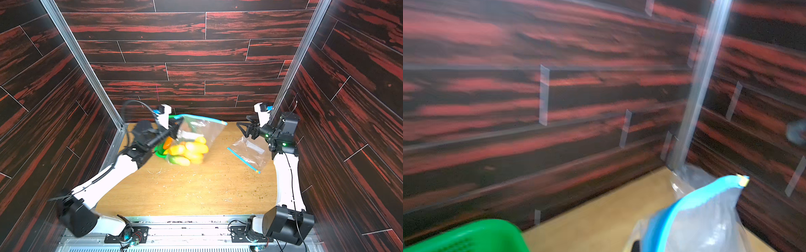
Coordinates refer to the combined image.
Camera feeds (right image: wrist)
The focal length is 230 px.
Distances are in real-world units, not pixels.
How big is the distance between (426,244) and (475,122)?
7.86 inches

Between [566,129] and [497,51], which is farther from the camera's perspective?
[566,129]

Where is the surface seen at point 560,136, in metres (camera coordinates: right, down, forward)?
(-0.088, 0.022, 0.512)

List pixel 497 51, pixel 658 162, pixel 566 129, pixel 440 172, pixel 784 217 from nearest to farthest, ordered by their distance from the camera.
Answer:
pixel 497 51 < pixel 440 172 < pixel 566 129 < pixel 784 217 < pixel 658 162

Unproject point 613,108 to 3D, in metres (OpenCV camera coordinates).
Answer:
(0.026, -0.042, 0.565)

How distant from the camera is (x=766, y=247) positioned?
0.570 m

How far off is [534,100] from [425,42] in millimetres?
162

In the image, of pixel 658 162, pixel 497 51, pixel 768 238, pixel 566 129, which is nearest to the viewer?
pixel 497 51

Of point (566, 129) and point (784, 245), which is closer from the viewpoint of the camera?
point (566, 129)

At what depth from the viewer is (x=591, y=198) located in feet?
2.201

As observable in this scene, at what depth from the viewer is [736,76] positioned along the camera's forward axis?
607 mm

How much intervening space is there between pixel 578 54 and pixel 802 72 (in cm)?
52.0

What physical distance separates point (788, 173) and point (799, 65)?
25.8 cm

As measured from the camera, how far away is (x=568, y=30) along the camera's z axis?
1.376 feet

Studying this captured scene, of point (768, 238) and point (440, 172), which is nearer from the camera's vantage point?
point (440, 172)

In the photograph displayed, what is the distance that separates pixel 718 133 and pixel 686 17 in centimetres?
34.0

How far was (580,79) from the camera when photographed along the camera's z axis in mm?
476

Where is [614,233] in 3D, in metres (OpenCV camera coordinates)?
(0.030, 0.255, 0.589)

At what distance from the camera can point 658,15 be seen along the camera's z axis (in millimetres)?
521

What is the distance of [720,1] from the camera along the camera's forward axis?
604mm

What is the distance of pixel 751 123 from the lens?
590 mm

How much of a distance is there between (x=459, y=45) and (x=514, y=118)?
0.133 m

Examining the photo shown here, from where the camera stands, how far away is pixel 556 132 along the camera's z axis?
500 mm
